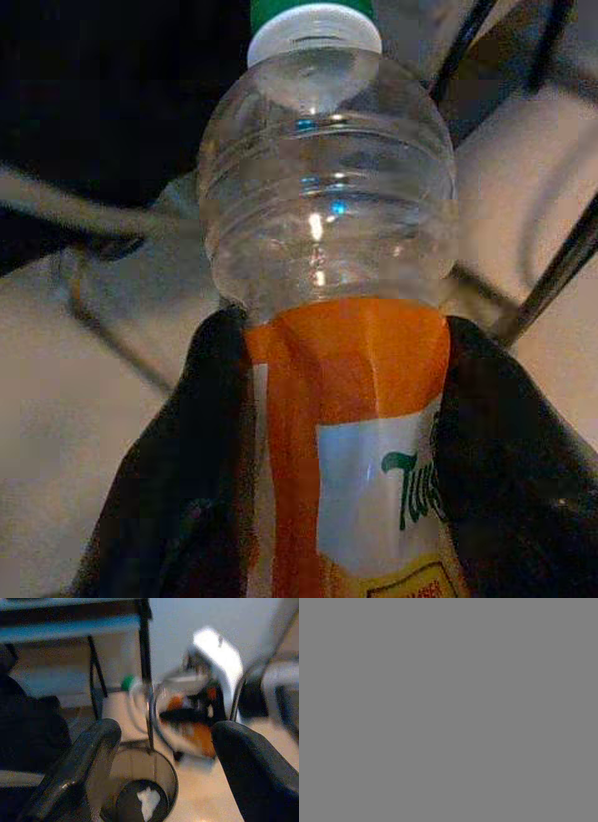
camera proximity the spot at (189, 715) vs the spot at (262, 619):
The spot at (189, 715)
farther object (the spot at (267, 623) | the bin at (140, 793)):
The spot at (267, 623)
viewer distance to the spot at (58, 765):
62 millimetres
3D distance between the spot at (267, 623) and the bin at (140, 793):
966 millimetres
